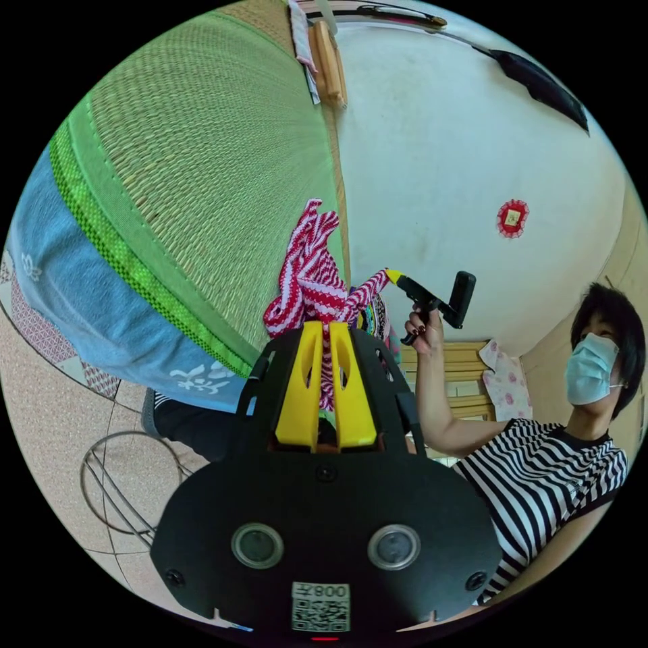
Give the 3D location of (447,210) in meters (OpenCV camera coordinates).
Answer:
(0.667, -0.668, 0.812)

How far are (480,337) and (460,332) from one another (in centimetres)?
32.7

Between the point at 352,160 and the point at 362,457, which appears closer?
the point at 362,457

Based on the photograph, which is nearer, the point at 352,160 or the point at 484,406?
the point at 352,160

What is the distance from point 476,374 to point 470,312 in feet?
2.277

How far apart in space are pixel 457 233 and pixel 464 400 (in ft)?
5.114

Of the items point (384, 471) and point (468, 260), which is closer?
point (384, 471)

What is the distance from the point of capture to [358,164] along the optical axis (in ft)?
2.310

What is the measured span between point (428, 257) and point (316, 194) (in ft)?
3.378

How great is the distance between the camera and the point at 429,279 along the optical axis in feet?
4.056

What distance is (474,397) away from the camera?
59.72 inches

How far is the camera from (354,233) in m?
1.044

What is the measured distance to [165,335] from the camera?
0.137 m

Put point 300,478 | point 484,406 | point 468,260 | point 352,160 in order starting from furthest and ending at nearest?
point 484,406, point 468,260, point 352,160, point 300,478

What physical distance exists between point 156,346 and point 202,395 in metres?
0.147

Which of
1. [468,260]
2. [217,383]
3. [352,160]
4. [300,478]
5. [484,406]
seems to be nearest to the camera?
[300,478]

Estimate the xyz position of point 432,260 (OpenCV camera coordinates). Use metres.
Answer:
(0.697, -0.464, 1.107)

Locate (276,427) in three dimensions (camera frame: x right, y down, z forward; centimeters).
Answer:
(-2.0, 3.7, 6.6)

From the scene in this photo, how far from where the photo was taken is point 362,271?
1.275 m

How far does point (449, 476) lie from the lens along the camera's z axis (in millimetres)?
42

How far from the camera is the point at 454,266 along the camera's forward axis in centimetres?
110.6

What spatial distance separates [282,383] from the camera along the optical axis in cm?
8.1

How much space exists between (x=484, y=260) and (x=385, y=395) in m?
1.508
